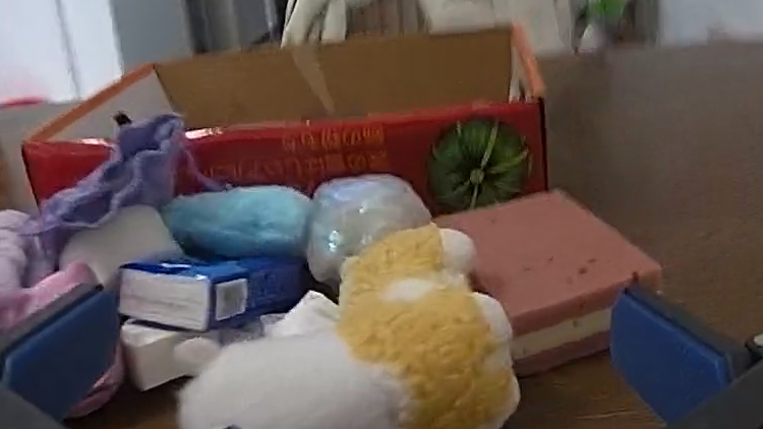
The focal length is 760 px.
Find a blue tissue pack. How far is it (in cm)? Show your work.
Position in the image: (180, 295)
Opposite edges: (213, 261), (215, 329)
Apparent size = √((215 - 213)² + (329 - 261)²) = 68 px
Actual size ≈ 2.9 cm
Depth = focal length × actual size / apparent size = 760 × 2.9 / 68 = 32.4 cm
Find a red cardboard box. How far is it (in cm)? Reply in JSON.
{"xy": [446, 83], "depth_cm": 62.3}
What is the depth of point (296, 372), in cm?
23.3
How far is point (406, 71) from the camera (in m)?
0.626
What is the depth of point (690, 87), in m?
0.610
